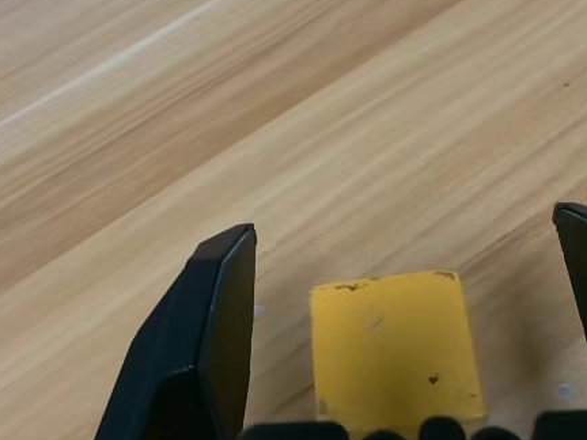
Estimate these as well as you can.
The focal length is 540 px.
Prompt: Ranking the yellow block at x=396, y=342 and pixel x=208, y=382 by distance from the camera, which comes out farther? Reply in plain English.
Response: My answer is the yellow block at x=396, y=342.

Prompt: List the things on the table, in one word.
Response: Block

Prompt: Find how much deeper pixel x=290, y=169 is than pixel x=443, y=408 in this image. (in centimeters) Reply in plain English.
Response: 8.9 cm.

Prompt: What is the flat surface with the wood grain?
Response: A wooden tabletop.

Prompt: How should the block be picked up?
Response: Grip it by opposite sides.

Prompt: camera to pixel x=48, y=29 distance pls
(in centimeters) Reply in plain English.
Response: That's 28.6 cm.

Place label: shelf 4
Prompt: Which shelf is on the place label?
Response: The place label says shelf 4.

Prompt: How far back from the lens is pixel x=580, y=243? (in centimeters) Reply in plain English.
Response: It's about 10.9 cm away.

